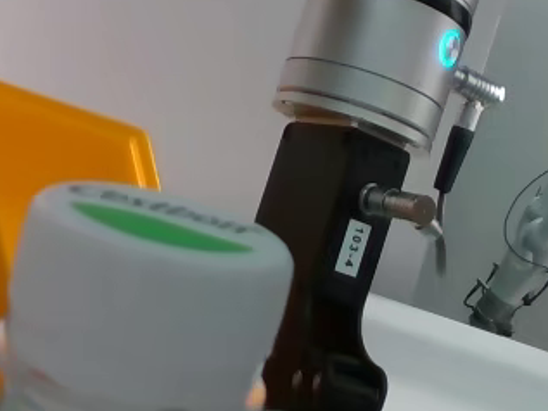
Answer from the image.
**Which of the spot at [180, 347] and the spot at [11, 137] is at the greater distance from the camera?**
spot at [11, 137]

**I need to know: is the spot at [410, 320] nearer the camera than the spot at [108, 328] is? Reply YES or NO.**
NO

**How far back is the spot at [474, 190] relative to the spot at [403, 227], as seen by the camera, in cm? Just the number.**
172.7

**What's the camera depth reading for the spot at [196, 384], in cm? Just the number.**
11.6

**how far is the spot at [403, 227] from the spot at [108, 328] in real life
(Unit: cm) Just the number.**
74.9

